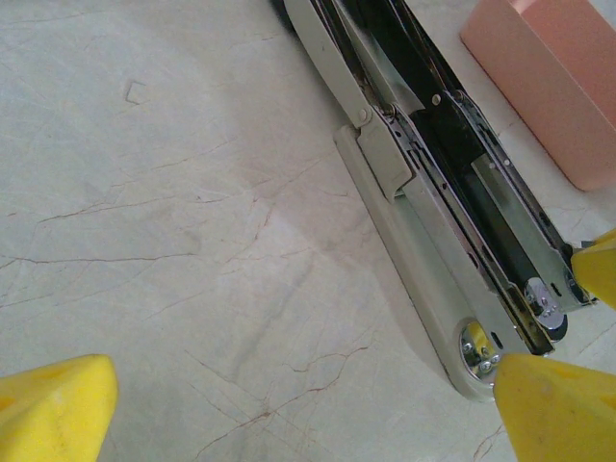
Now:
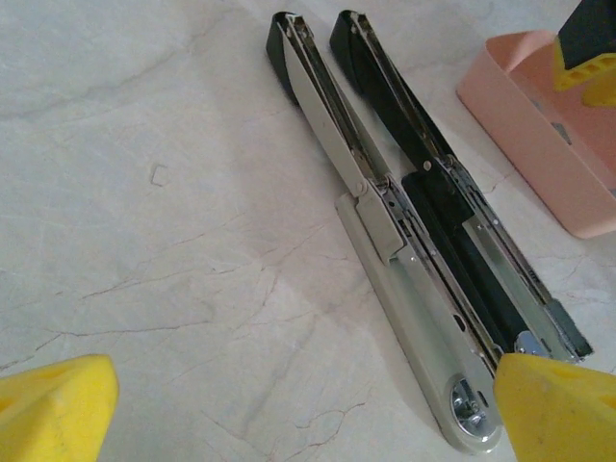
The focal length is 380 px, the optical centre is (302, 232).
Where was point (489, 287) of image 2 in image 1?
[498, 230]
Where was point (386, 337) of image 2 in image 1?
[390, 279]
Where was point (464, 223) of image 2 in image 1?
[473, 163]
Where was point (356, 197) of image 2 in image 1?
[358, 128]
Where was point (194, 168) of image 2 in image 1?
[176, 88]
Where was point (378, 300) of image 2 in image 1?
[381, 241]
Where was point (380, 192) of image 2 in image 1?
[386, 120]
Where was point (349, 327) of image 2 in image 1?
[351, 267]
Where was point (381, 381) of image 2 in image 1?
[385, 325]
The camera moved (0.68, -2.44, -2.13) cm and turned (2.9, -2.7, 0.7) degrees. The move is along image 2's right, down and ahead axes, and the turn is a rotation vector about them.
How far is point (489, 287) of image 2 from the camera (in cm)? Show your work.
Match in image 1: (498, 230)
Lens distortion: small
Without the rotation = (498, 230) rotated by (-2.9, 2.7, -0.7) degrees = (522, 247)
Disparity in y = 247 - 287 = -40 px
Pixels from centre = 247 - 232 = 15 px
Depth = (focal length * move down - pixels from centre * move ahead) / disparity = (380 * (-2.44) - 15 * (-2.13)) / (-40) = (-927.2 - (-31.95)) / (-40) = -895.25 / (-40) = 22.4 cm
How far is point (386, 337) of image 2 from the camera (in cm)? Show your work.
Match in image 1: (390, 279)
Lens distortion: small
Without the rotation = (390, 279) rotated by (-2.9, 2.7, -0.7) degrees = (411, 298)
Disparity in y = 298 - 337 = -39 px
Pixels from centre = 298 - 232 = 66 px
Depth = (focal length * move down - pixels from centre * move ahead) / disparity = (380 * (-2.44) - 66 * (-2.13)) / (-39) = (-927.2 - (-140.58)) / (-39) = -786.62 / (-39) = 20.2 cm
